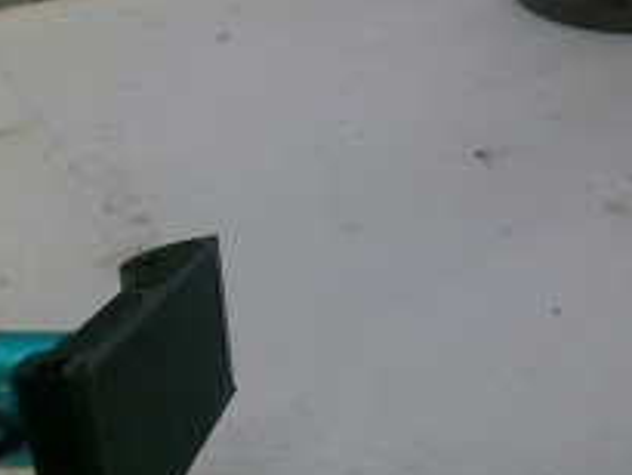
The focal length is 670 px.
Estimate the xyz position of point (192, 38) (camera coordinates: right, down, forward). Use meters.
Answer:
(-0.057, -0.095, 0.338)

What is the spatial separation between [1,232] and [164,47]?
0.464 ft

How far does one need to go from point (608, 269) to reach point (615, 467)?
66 mm

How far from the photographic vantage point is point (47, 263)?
0.207 metres

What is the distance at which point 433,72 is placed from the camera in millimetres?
291

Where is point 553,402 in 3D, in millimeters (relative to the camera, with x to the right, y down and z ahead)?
(55, 38, 147)

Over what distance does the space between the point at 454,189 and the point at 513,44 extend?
127 mm

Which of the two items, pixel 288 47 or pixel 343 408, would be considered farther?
pixel 288 47

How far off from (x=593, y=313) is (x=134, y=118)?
7.48 inches

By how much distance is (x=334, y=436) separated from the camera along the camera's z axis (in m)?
0.147

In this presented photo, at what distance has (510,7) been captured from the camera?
0.348 meters

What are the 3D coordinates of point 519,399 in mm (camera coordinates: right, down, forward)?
(47, 38, 149)

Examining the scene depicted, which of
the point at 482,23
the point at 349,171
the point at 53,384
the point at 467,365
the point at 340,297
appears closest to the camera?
the point at 53,384

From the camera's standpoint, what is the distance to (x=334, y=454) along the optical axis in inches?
5.64

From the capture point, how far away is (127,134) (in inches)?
10.47

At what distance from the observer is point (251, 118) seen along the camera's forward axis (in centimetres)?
26.8

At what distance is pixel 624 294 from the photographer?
17.2cm

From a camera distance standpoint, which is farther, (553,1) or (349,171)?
(553,1)

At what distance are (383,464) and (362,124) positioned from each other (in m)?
0.150

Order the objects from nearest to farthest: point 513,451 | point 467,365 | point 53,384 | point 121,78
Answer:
point 53,384 < point 513,451 < point 467,365 < point 121,78

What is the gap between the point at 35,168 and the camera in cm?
25.2

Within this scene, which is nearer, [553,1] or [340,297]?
[340,297]

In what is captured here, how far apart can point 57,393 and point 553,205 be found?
0.176 metres
